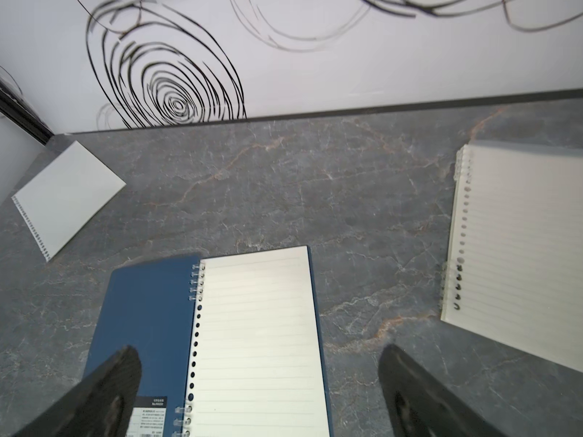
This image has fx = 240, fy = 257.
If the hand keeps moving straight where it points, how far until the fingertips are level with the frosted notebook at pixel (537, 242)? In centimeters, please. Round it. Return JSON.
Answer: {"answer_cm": 14}
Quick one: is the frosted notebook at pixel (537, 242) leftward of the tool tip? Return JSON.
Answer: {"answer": false}
